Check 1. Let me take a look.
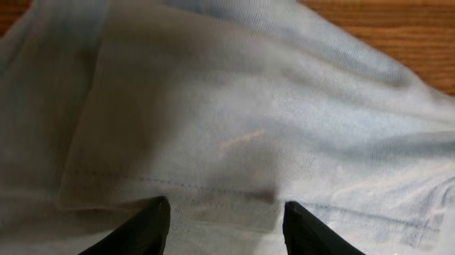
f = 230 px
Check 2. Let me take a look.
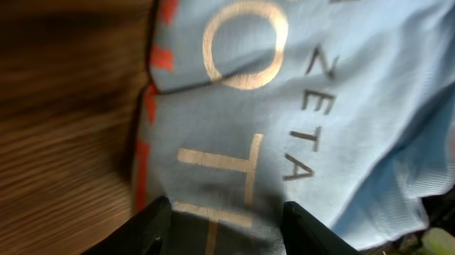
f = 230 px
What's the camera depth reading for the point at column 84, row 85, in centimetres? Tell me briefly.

10.0 centimeters.

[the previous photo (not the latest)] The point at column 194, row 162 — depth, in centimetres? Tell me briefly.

Maybe 10.0 centimeters.

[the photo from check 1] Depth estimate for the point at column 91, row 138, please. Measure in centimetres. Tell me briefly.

Looks like 8.7 centimeters.

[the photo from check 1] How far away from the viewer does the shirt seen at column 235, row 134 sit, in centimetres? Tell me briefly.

10.2 centimeters or so.

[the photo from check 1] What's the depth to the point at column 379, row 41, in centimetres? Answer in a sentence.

It's roughly 11.1 centimeters from the lens.

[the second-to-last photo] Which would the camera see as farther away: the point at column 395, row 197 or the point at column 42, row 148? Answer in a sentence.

It would be the point at column 395, row 197.

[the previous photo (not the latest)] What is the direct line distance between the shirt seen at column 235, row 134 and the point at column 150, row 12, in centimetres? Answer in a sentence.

I'd say 5.8 centimeters.

